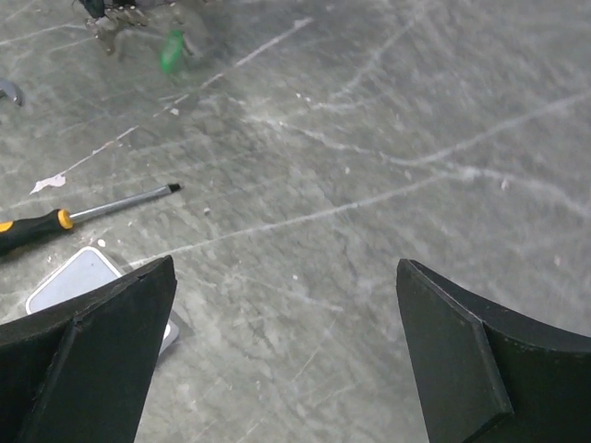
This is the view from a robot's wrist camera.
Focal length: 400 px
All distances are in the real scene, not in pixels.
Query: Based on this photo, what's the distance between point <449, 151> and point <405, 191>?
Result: Around 59 mm, point to point.
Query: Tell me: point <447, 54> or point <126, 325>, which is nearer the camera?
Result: Point <126, 325>, by the look of it.
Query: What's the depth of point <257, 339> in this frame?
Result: 319 mm from the camera.
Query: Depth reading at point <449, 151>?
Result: Close to 366 mm.
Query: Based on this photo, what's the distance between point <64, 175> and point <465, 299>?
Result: Around 382 mm, point to point.
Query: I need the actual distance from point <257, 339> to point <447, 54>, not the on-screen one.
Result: roughly 332 mm
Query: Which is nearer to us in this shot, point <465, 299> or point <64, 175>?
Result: That's point <465, 299>.
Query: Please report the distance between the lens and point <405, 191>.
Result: That's 355 mm.
